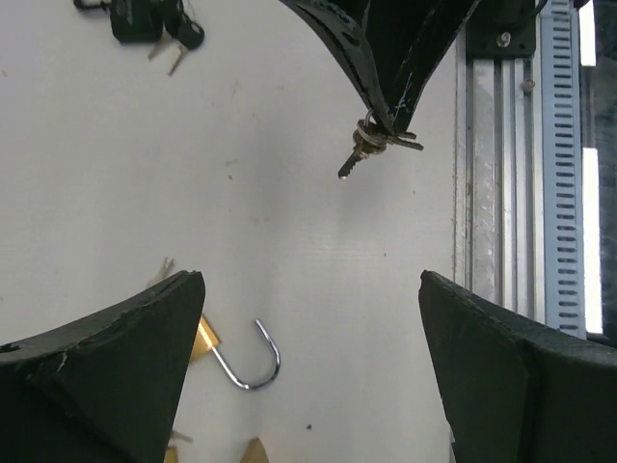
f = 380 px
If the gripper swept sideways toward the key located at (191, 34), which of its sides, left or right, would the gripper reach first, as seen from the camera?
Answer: right
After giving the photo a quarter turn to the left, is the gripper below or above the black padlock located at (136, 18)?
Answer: above
